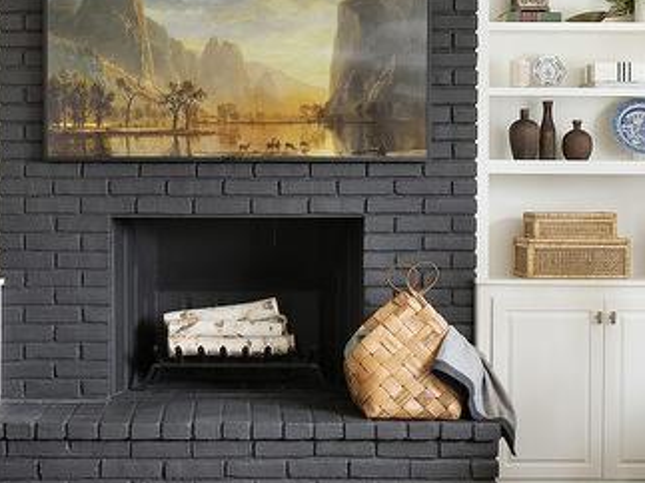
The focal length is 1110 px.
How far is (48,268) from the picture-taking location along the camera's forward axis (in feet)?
14.5

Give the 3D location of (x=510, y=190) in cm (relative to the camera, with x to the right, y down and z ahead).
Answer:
(81, -22, 485)

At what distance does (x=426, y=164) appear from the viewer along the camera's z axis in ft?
14.8

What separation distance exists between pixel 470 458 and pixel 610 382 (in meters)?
0.74

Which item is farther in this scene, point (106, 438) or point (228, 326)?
point (228, 326)

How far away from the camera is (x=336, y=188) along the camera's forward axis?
449 centimetres

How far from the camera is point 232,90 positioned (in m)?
4.39

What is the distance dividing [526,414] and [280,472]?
1059mm

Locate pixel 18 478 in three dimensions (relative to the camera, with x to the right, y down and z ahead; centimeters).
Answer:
(-112, 87, 404)

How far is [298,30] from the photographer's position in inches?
173

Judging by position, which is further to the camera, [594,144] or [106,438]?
[594,144]

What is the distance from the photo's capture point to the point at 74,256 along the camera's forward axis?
14.5ft

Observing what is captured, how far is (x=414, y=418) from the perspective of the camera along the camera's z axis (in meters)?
4.17

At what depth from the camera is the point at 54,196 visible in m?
4.41

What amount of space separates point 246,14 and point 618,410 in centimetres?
216

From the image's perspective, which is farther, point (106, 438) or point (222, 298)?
point (222, 298)

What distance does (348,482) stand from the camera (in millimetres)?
4127

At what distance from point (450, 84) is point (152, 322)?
1.66 meters

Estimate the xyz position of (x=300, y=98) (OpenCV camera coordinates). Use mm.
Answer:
(-89, -572, 4412)

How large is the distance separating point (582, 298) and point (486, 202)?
54cm

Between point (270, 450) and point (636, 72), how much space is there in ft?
7.13
